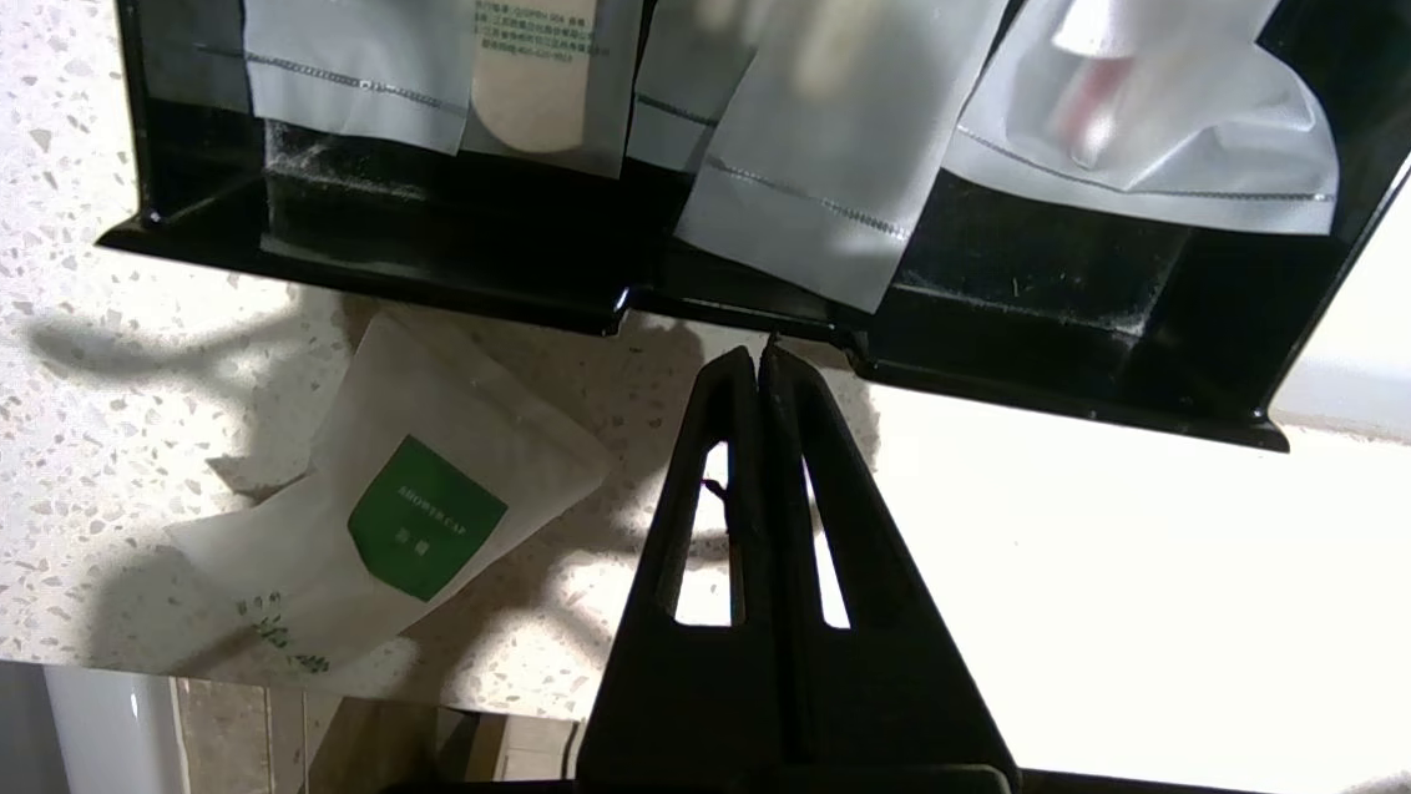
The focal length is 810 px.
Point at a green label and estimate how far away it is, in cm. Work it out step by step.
Position in the image: (425, 514)
Opposite edges: (379, 578), (458, 471)
Apparent size = √((458 − 379)² + (578 − 471)²) = 133 px
Real size ≈ 2.8 cm
Distance from the camera = focal length × real size / apparent size = 810 × 2.8 / 133 = 17.1 cm
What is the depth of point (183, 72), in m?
0.131
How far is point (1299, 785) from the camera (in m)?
0.260
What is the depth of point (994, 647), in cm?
23.5
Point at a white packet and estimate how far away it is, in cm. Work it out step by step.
Position in the image: (454, 460)
Opposite edges: (259, 634), (511, 377)
Apparent size = √((511 − 259)² + (634 − 377)²) = 360 px
Real size ≈ 7.6 cm
Distance from the camera = focal length × real size / apparent size = 810 × 7.6 / 360 = 17.1 cm
